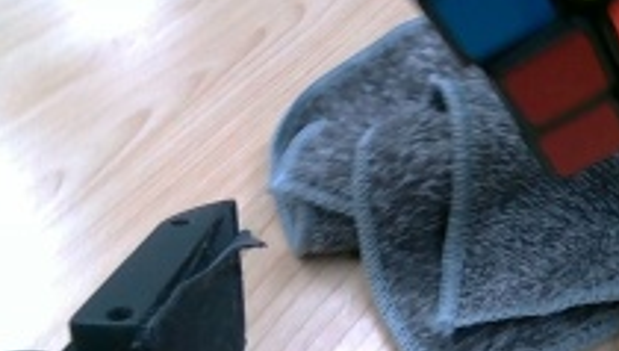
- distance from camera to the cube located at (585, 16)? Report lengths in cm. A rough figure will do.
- ~10 cm
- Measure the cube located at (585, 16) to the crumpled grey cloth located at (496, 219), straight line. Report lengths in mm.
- ~104 mm
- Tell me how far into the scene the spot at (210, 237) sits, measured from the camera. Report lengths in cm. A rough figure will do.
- ~9 cm
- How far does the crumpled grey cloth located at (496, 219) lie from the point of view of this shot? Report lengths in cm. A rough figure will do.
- ~20 cm
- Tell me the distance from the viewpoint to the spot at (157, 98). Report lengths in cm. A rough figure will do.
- ~31 cm
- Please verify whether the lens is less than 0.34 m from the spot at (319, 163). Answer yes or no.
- Yes
